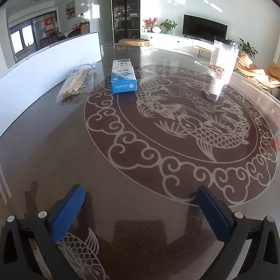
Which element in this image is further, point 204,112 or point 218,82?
point 218,82

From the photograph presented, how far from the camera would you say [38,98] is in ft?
0.749

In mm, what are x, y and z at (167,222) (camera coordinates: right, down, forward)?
(23, 69, 94)

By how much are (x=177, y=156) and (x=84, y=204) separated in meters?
0.104

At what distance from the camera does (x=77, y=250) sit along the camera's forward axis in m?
0.074

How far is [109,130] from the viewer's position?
15.8 centimetres

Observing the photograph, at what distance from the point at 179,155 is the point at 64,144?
0.449 ft

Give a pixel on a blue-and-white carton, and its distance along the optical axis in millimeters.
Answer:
(123, 76), 203 millimeters

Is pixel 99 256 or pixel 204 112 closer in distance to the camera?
pixel 99 256

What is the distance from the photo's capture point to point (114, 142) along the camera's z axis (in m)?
0.147

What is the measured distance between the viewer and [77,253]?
7.2 cm

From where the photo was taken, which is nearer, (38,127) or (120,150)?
(120,150)

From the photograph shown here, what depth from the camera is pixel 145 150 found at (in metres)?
0.141

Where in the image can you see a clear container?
(222, 57)

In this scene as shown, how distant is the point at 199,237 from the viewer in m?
0.083

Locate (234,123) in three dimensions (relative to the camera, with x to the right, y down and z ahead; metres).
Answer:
(0.151, -0.029, 0.173)

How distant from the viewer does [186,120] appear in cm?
17.1

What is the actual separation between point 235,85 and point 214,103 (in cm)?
17.4

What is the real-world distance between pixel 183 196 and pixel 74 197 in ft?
0.308
